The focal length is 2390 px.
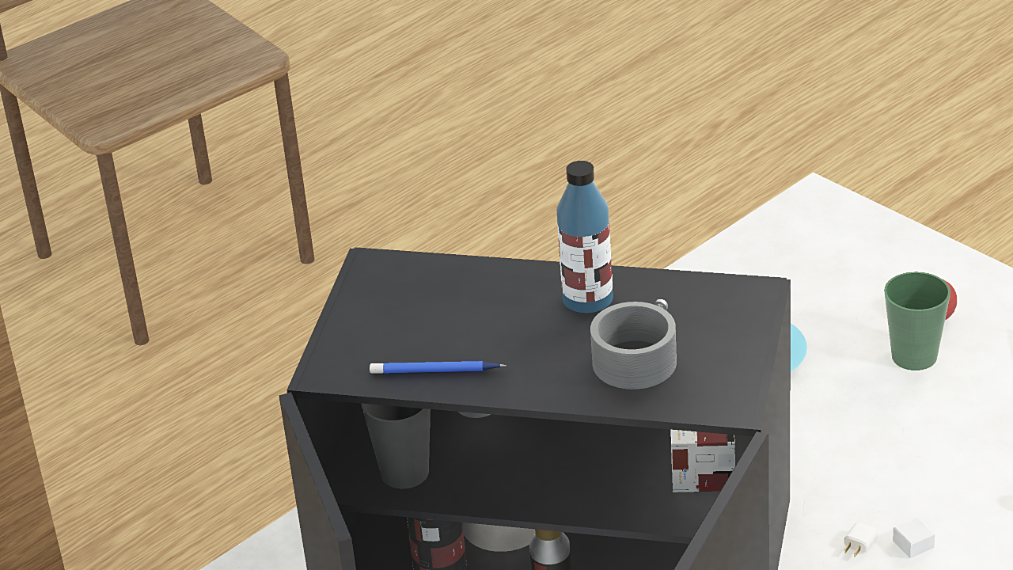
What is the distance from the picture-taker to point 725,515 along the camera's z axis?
239.6 centimetres

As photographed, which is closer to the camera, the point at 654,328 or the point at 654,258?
the point at 654,328

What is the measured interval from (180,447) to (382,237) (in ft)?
2.304

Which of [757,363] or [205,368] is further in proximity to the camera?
[205,368]

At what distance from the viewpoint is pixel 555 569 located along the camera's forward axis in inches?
107.23

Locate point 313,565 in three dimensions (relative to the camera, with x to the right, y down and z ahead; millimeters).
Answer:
(-216, 313, 2664)

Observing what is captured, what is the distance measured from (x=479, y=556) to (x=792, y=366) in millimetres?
511

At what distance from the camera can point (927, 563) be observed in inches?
109.42

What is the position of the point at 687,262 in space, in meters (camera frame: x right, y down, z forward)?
(0.248, -0.031, 3.284)

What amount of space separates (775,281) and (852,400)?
395 mm

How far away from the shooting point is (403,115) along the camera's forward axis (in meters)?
5.110

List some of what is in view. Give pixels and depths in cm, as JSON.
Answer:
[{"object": "block", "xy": [913, 537], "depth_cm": 278.1}, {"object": "charger", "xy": [860, 538], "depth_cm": 279.2}]

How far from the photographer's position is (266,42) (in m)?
4.490

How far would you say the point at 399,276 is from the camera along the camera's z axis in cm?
274.1

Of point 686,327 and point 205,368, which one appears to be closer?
point 686,327

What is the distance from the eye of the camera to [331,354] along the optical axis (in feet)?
8.641

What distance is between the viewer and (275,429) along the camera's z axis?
4.297m

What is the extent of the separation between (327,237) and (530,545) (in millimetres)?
2112
